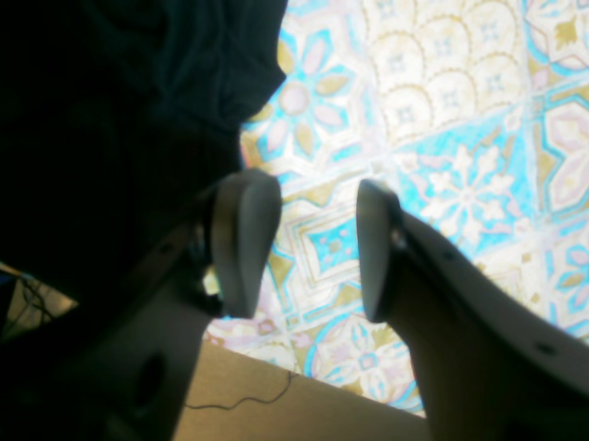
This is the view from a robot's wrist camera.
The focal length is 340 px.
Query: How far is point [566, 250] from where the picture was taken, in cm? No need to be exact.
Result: 23 centimeters.
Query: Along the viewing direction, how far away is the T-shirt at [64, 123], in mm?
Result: 177 millimeters.
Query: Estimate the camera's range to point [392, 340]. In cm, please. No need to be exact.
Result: 23 centimeters.
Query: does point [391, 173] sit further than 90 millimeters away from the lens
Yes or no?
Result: Yes.
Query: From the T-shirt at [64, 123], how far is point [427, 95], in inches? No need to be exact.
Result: 8 inches.
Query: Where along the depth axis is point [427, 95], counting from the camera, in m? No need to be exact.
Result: 0.19 meters.
